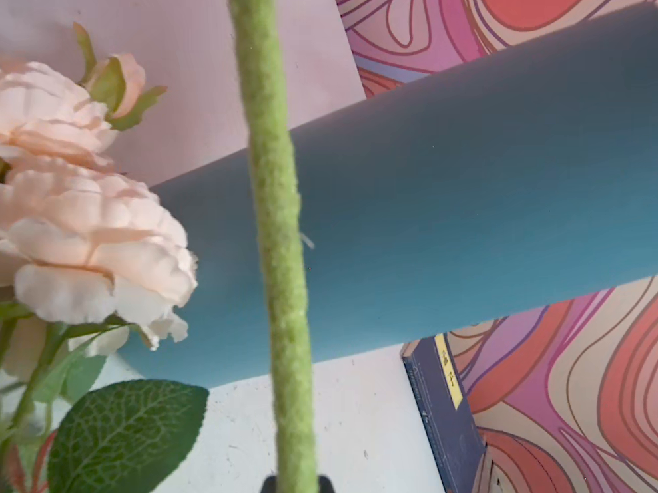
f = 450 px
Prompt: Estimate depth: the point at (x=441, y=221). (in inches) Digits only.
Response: 5.2

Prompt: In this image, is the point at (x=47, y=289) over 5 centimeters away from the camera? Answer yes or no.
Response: yes

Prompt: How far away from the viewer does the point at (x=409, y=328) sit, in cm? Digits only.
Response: 15.7

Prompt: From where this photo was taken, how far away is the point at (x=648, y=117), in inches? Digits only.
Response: 4.5

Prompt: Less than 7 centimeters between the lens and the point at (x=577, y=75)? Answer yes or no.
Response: no

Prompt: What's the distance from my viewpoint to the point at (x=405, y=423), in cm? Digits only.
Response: 46.2

